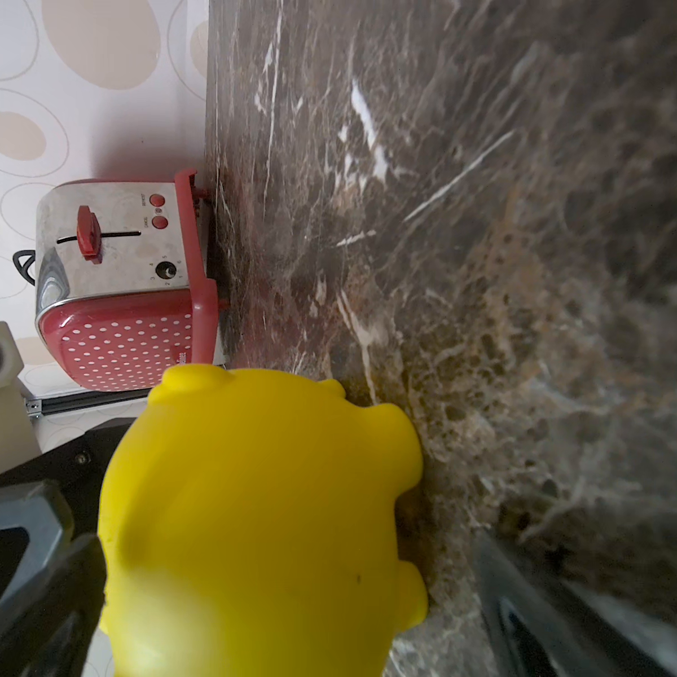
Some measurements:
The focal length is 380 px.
From the wrist cam's point of view, where is the yellow piggy bank at 221,527 relative to the gripper's aim, horizontally and vertically?
Left 0.019 m, up 0.001 m

Tell me the sideways distance I'd have to cover to line up with the red polka-dot toaster at 128,311.
Left 0.162 m

If the end effector travels 0.2 m straight along where it's pointed, does it stop short of the red polka-dot toaster at 128,311? Answer yes or no.
Yes

